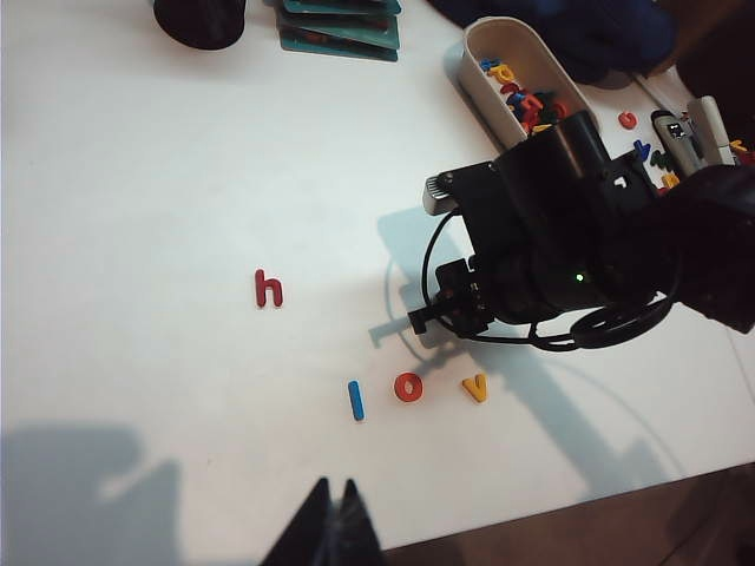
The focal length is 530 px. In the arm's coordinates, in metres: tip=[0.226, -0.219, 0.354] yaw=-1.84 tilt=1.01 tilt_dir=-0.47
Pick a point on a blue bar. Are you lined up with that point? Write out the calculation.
Blue bar: at (358, 409)
Going straight down, the gripper lands at: (221, 540)
Offset right in the picture ≈ 0.091 m
Offset up in the picture ≈ 0.098 m
Picture right, in the arm's axes = (cos(yaw), sin(yaw)) = (cos(-1.84), sin(-1.84)) = (-0.266, -0.964)
Picture up, in the arm's axes = (-sin(yaw), cos(yaw)) = (0.964, -0.266)
Move = offset right · picture right + offset up · picture up = 0.091 · (-0.266, -0.964) + 0.098 · (0.964, -0.266) = (0.070, -0.114) m
Target = tip + move = (0.226, -0.219) + (0.070, -0.114) = (0.296, -0.333) m
Distance to move = √(0.070² + (-0.114)²) = 0.134 m
Lined up (within 0.02 m)? 0.134 ≥ 0.02, so no
